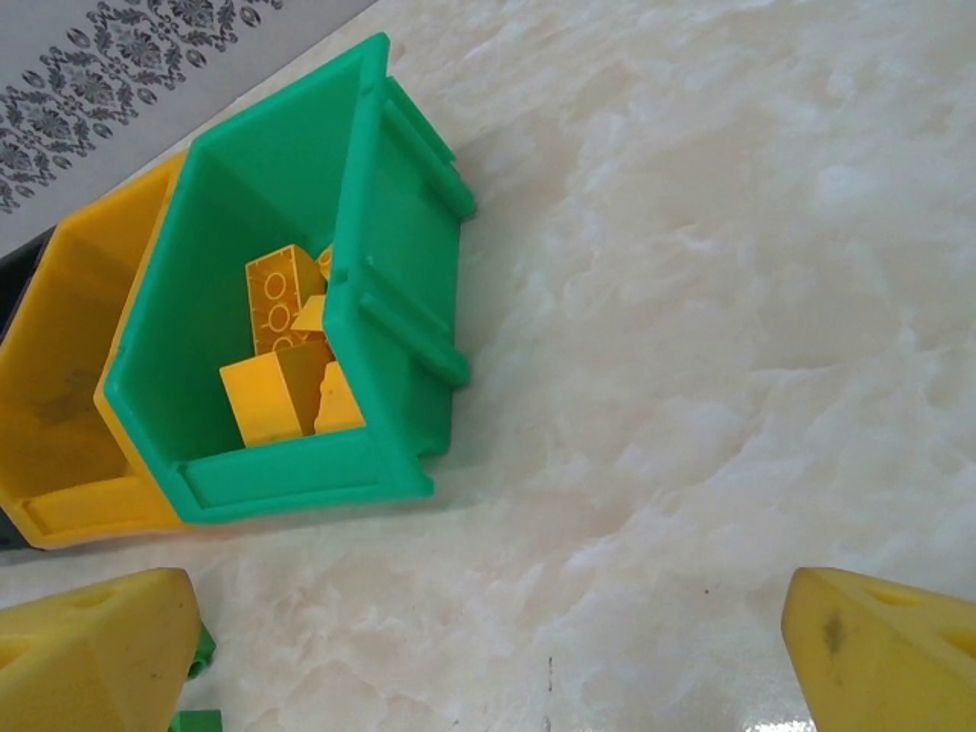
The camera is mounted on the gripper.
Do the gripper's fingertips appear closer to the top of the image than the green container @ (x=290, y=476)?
no
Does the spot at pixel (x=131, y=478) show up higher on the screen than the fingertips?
yes
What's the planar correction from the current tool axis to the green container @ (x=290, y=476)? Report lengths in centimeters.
left: 7.3; down: 5.7
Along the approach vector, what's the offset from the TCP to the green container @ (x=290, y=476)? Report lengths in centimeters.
11.3
